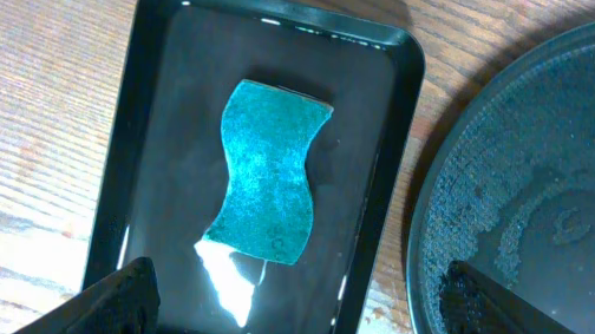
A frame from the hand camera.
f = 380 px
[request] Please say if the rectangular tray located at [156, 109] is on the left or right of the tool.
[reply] It's left for the rectangular tray located at [156, 109].
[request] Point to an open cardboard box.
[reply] I can't find the open cardboard box in this picture.
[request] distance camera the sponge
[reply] Its depth is about 10.3 in.
